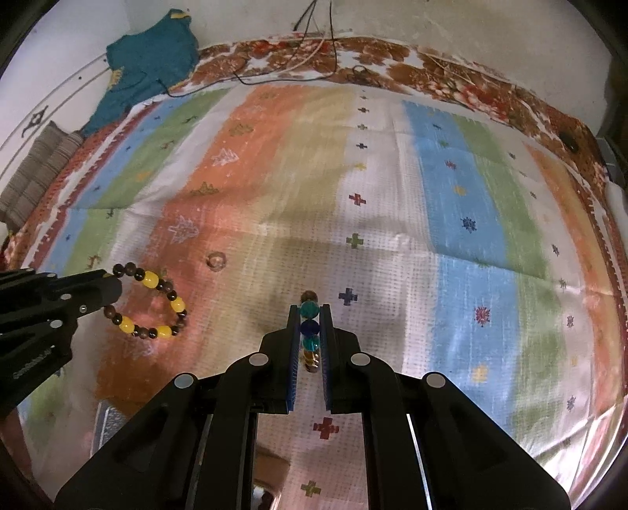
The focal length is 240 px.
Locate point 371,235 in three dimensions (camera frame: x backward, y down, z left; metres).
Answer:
(-0.233, -0.020, -0.058)

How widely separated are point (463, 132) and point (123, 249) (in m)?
0.591

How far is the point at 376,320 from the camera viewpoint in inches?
7.69

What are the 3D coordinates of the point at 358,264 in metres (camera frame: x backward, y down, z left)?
(-0.221, 0.007, -0.042)

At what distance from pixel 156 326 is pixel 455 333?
28.0 centimetres

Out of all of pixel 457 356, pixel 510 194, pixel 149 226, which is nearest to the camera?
pixel 457 356

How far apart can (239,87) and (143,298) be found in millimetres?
491

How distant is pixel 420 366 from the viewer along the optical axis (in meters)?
0.173

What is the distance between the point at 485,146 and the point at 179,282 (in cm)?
53.8

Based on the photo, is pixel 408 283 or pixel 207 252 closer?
pixel 408 283

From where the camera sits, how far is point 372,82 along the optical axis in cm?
45.3

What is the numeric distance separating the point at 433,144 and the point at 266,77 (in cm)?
42.4

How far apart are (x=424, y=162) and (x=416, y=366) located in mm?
267

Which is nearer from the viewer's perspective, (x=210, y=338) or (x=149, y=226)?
(x=210, y=338)

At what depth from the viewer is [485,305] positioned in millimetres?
195

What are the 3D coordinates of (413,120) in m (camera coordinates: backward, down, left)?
(-0.362, -0.247, -0.182)

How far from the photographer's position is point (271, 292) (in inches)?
8.33

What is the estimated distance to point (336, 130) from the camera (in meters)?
0.333

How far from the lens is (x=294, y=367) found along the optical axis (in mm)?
78

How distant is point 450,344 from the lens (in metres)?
0.181

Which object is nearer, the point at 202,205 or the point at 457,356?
the point at 457,356

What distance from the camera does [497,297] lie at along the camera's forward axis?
0.198 m

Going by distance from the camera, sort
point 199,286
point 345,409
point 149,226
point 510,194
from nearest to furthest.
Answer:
1. point 345,409
2. point 199,286
3. point 149,226
4. point 510,194
